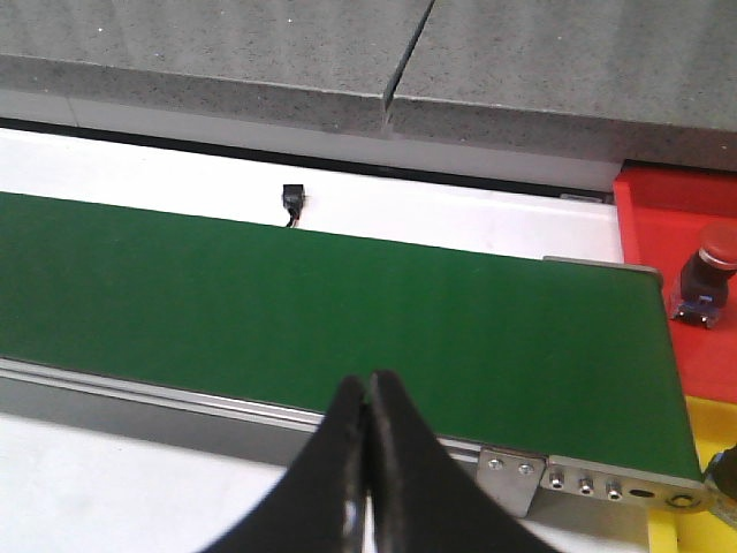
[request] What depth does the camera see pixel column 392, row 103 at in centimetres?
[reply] 52.5
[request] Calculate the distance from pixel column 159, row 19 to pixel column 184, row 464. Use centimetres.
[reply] 51.5
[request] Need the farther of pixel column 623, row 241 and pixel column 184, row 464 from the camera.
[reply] pixel column 623, row 241
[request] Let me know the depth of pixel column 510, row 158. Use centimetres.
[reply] 55.0
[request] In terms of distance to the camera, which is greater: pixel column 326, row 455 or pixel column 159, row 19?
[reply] pixel column 159, row 19
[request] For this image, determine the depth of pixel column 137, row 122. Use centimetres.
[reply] 63.5
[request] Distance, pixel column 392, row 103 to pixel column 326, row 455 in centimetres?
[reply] 47.7
